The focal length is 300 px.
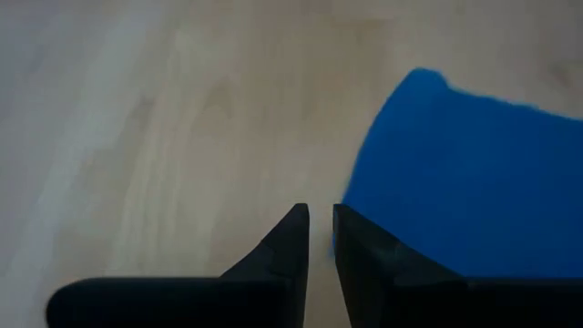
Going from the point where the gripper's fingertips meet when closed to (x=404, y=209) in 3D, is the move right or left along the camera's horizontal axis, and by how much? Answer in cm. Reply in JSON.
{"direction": "right", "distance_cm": 3.7}

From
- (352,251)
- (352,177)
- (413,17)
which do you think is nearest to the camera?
(352,251)

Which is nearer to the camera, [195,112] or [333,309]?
[333,309]

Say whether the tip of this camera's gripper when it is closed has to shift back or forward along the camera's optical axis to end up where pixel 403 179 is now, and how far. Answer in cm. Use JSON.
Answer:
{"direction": "forward", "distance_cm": 2.1}

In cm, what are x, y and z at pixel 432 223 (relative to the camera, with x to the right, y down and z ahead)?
(5.8, 2.4, 12.3)

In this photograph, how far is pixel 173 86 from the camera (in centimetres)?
15.6

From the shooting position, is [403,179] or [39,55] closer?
[403,179]

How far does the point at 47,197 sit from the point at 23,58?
9.5 centimetres

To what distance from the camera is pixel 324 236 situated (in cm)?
12.1

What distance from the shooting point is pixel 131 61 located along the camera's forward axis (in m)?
0.164

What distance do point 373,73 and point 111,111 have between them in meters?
0.137

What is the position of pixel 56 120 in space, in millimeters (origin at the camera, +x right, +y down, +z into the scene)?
(-123, -24, 151)

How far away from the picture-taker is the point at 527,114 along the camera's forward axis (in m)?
0.137

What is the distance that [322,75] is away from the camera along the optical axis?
0.152 m

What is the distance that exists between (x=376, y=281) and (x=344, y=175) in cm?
6.9

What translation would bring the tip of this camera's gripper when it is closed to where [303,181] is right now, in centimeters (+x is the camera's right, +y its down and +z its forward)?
(-0.6, -1.2, 2.1)

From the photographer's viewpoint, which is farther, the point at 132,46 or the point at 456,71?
the point at 132,46

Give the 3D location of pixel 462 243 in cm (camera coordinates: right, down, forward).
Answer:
(6.9, 3.1, 11.9)

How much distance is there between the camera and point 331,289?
0.113 meters

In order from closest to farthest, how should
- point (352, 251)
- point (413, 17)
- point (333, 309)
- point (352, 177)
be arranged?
point (352, 251)
point (333, 309)
point (352, 177)
point (413, 17)

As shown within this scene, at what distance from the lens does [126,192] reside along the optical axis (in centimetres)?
13.3

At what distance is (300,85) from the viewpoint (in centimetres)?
15.0

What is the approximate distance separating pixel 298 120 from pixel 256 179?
3.5 cm

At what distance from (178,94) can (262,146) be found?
0.055 m

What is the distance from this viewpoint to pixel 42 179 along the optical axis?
0.453ft

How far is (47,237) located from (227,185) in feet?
0.265

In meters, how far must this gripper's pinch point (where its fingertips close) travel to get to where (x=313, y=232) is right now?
0.015
